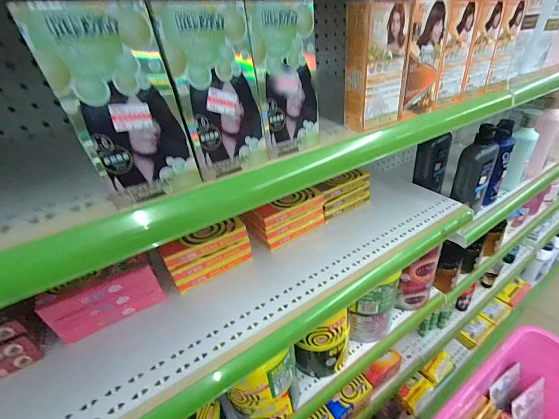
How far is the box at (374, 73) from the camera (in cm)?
32.6
